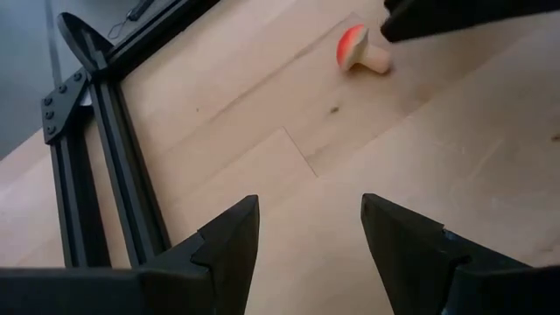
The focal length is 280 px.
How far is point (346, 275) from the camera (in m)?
0.16
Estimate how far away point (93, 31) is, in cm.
31.4
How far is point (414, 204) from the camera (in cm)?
15.7
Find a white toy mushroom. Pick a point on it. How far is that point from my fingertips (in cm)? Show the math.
Where the fingertips would meet: pixel (308, 210), depth ≈ 11.0 cm
White toy mushroom: pixel (356, 52), depth ≈ 18.4 cm
Forward = object depth - fingertip depth = 18.4 - 11.0 = 7.4 cm
Right of the fingertips ≈ 3.8 cm
Down from the fingertips ≈ -9.0 cm
Total distance = √(forward² + right² + down²) = √(7.4² + 3.8² + (-9.0)²) = 12.3 cm
